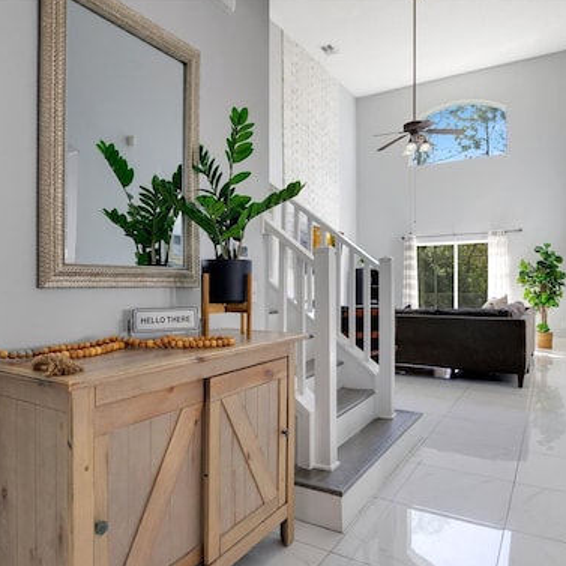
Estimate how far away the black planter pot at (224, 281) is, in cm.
189.5
